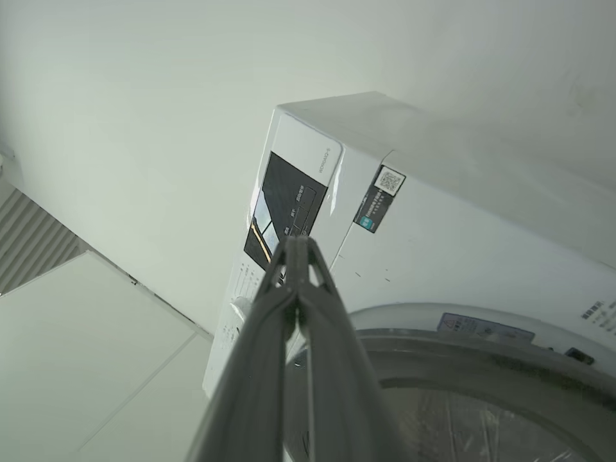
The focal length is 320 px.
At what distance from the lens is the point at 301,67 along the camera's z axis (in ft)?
2.82

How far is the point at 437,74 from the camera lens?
2.462ft

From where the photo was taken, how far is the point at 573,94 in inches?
26.32

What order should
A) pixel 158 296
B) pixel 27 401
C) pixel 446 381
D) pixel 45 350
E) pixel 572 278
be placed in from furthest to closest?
pixel 158 296 → pixel 45 350 → pixel 27 401 → pixel 446 381 → pixel 572 278

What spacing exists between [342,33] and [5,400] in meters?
1.64

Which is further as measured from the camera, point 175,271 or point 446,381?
point 175,271

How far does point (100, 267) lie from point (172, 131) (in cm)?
105.2

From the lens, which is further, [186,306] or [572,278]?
[186,306]

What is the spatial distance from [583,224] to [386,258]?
20.8 centimetres

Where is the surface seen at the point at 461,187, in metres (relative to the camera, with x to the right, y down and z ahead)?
(0.138, -0.040, 0.294)

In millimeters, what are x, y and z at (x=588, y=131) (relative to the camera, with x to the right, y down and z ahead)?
(597, -213, 684)

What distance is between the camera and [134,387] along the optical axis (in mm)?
1230

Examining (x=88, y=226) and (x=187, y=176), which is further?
(x=88, y=226)

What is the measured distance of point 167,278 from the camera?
1.50 m

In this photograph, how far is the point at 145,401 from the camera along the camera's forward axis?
1.20m

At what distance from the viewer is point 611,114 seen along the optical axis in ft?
2.16

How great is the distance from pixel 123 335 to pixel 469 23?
1662 mm

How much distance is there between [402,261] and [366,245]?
0.04m

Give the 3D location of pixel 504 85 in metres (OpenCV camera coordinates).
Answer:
(0.432, -0.322, 0.710)

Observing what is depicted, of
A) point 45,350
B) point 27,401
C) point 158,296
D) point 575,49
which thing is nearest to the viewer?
point 575,49

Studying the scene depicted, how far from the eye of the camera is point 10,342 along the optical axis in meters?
1.21

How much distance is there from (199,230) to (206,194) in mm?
178

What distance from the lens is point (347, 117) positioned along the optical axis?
389 mm
